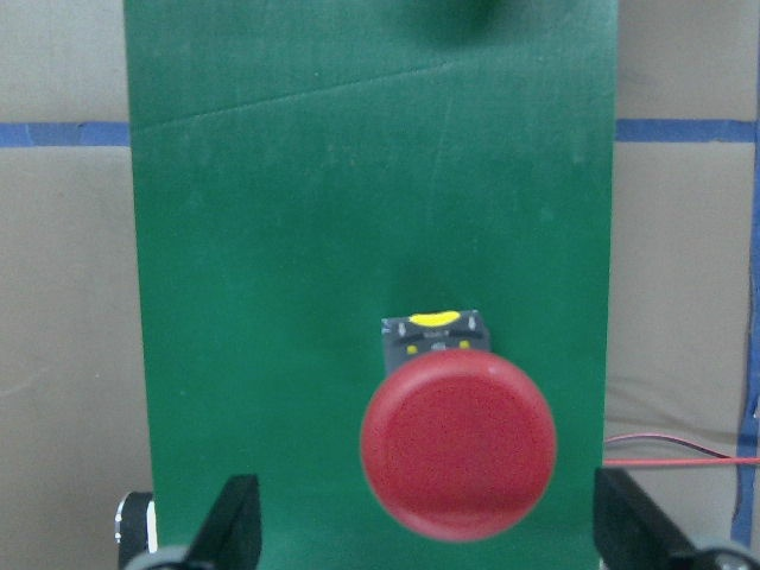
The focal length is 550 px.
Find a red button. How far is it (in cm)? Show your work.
Pixel: (460, 439)
Endpoints: (361, 445), (555, 445)
Size in the image = 555 - 361 = 194 px
Real size ≈ 5.6 cm
Distance from the camera = focal length · real size / size in the image = 550 · 5.6 / 194 = 15.9 cm
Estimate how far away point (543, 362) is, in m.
0.179
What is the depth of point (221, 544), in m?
0.113
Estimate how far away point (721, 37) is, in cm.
23.9
